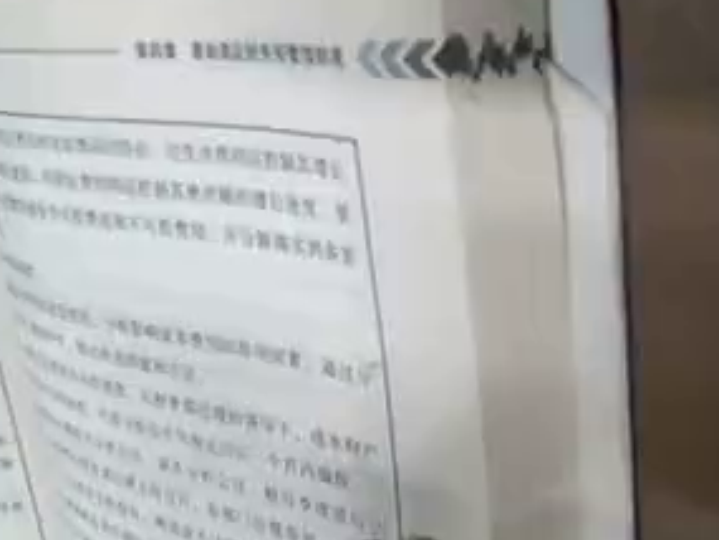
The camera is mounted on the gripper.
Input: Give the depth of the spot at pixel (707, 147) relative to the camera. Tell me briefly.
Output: Depth: 10.3 cm.
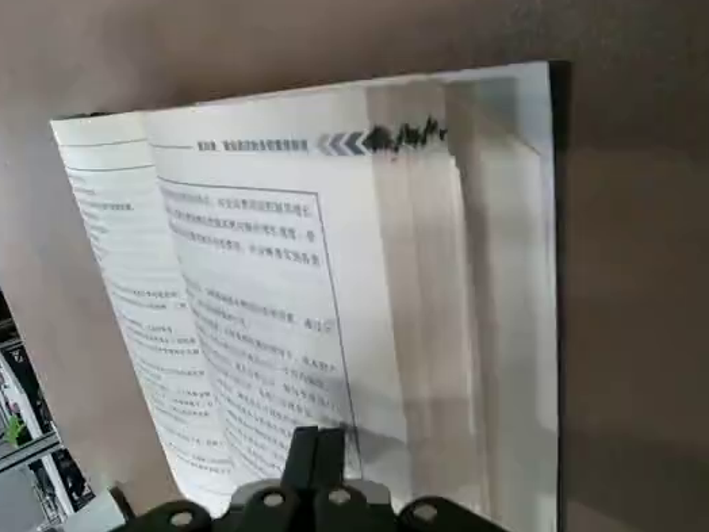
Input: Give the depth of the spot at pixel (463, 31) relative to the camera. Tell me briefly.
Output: Depth: 12.3 cm.
